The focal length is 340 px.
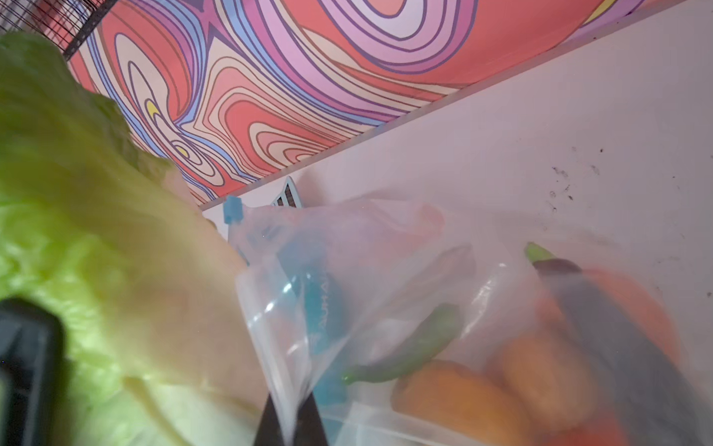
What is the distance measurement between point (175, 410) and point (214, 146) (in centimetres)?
63.3

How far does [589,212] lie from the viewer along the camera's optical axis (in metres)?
0.368

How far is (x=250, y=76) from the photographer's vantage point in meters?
0.517

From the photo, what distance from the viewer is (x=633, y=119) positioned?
1.270 feet

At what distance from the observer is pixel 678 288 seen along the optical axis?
0.314 m

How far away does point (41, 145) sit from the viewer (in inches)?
3.03

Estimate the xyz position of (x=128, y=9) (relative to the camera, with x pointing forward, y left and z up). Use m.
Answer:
(0.426, 0.333, 0.295)

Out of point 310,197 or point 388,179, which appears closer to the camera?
point 388,179

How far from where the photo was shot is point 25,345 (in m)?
0.069

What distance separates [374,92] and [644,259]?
369mm

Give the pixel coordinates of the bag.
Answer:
(375, 281)

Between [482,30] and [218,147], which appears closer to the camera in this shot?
[482,30]

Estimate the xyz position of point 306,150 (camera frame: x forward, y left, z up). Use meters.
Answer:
(0.646, 0.102, 0.132)

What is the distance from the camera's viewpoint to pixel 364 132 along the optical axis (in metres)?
0.608

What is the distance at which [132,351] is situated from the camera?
0.081m

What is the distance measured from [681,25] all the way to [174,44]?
613 millimetres

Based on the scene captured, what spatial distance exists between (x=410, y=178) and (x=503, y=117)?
0.132 m

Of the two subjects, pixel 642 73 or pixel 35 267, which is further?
pixel 642 73
